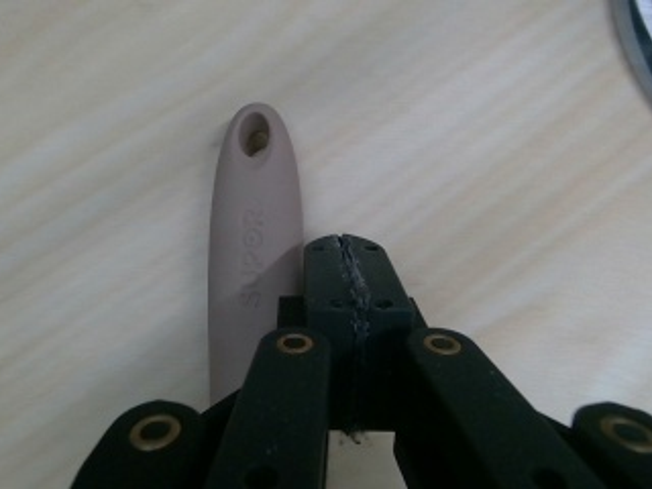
depth of the spot at pixel 127,288 (millimetres) = 116
the spot at pixel 259,172 depth estimate (millimetres) = 115
distance camera to the spot at pixel 106,102 (millimetres) = 129
measured depth of the spot at pixel 155,379 (millimetres) = 111
the spot at pixel 139,245 camera depth (millimetres) = 119
the spot at pixel 324,64 → the spot at pixel 139,245 length (millimetres) = 76
sensor-to-spot at pixel 324,64 distance (millimetres) = 133
